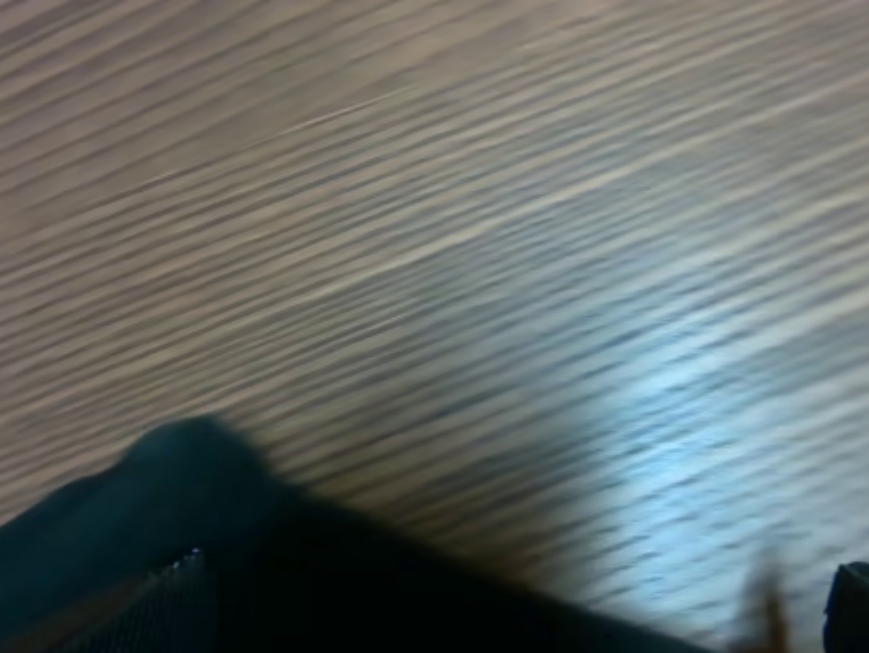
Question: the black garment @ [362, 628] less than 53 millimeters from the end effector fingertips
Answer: yes

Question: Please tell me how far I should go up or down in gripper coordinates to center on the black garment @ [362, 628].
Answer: 23 millimeters down

